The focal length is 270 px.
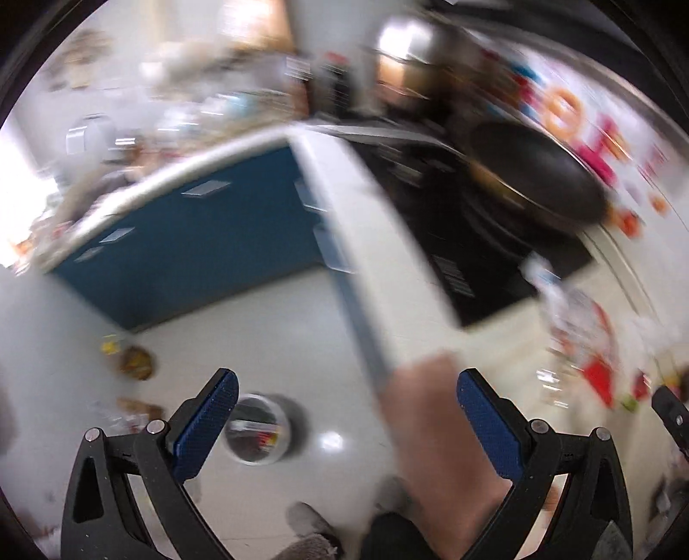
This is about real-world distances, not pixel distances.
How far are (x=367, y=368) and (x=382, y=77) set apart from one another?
1.034 meters

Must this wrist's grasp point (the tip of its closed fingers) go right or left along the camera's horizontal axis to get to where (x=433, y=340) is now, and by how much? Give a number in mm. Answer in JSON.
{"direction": "right", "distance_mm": 117}

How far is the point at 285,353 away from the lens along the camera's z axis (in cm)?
113.7

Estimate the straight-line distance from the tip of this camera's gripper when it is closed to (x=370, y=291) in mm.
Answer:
260

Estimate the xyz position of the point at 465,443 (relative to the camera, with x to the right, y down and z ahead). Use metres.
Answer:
(0.145, 0.182, 0.261)

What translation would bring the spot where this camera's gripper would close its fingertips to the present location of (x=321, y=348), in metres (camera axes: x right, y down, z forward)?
(-0.114, 0.206, 1.007)

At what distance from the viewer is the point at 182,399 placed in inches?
40.46

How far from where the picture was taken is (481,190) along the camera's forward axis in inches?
14.89

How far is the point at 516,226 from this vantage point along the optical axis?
1.174ft

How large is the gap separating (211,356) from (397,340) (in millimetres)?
1109

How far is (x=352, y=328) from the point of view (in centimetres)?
117.4

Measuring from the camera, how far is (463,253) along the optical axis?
0.403 m

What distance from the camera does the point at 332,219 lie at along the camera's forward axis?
0.471 meters

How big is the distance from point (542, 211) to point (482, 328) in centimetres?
19.5

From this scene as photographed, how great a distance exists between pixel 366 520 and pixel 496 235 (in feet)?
3.475

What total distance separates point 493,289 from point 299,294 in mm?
1032

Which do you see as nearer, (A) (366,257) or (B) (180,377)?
(A) (366,257)

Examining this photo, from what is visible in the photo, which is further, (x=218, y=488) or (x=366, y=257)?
(x=218, y=488)

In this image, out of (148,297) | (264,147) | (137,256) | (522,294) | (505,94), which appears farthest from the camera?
(148,297)

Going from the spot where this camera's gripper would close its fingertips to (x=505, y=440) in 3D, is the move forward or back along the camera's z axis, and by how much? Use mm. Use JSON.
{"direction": "back", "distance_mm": 66}

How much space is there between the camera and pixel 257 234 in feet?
3.237

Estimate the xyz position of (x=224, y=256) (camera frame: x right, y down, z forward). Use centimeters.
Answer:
(-51.6, -15.5, 101.7)

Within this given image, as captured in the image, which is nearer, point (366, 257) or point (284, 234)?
point (366, 257)

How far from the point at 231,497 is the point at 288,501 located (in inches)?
10.35

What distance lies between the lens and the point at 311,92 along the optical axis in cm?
61.6

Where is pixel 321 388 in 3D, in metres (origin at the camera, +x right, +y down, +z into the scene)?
(-0.108, 0.396, 1.046)

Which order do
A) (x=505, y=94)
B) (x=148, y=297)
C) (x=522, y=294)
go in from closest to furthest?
(x=522, y=294) → (x=505, y=94) → (x=148, y=297)
